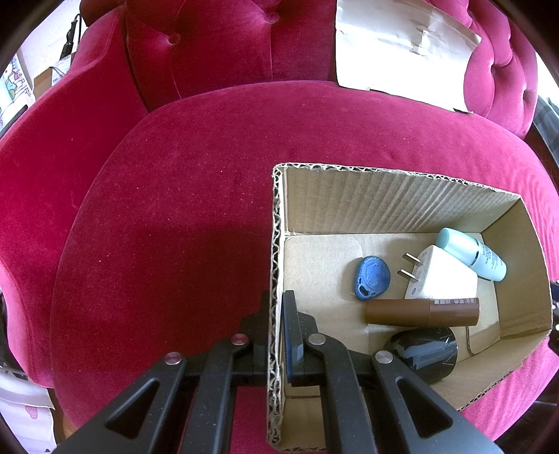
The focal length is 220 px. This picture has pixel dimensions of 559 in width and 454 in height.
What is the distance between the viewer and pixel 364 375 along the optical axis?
0.064 m

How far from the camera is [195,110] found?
33.2cm

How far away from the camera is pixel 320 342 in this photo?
7.6 cm

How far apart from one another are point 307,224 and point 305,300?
2.44 inches

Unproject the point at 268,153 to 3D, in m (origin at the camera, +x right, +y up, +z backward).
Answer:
(-0.013, 0.107, -0.252)

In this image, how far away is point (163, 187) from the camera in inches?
9.97

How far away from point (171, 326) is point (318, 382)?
16.1 cm

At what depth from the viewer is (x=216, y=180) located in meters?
0.243

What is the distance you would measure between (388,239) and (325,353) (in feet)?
0.467

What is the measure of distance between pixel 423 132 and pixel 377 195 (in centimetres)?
23.2

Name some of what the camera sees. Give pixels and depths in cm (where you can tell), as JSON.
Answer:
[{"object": "black round jar", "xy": [425, 353]}, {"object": "pale blue bottle", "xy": [472, 253]}, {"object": "open corrugated cardboard box", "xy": [384, 199], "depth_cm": 14.6}, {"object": "blue oval key fob", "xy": [371, 278], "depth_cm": 15.5}, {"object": "brown cylindrical tube", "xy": [421, 312], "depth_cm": 11.2}]

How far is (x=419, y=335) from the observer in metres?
0.110

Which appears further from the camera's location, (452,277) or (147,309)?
(147,309)

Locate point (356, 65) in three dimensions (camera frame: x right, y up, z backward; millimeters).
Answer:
(141, 313, -271)

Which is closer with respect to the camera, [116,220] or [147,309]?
[147,309]

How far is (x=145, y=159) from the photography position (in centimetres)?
28.9

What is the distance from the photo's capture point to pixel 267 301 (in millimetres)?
104

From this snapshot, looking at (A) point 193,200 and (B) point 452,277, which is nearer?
(B) point 452,277
